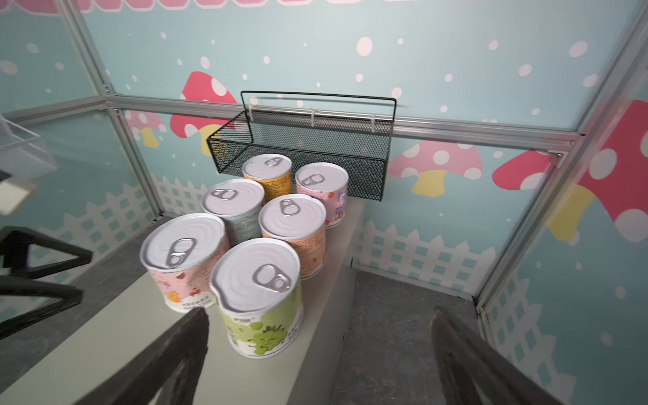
| the green can at 261,298 forward separation from fingertips along the approach axis | 62 millimetres |
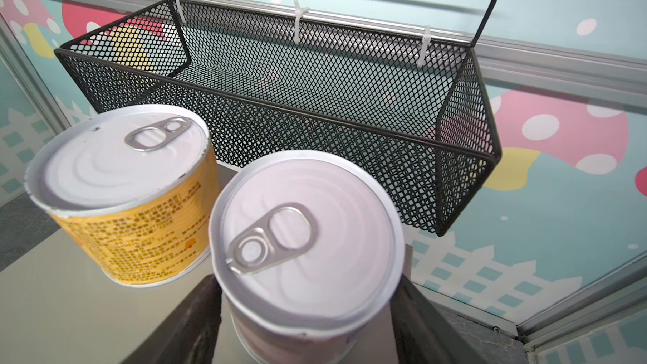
| the pink can at 305,238 forward separation from fingertips along the approach axis | 5 millimetres |
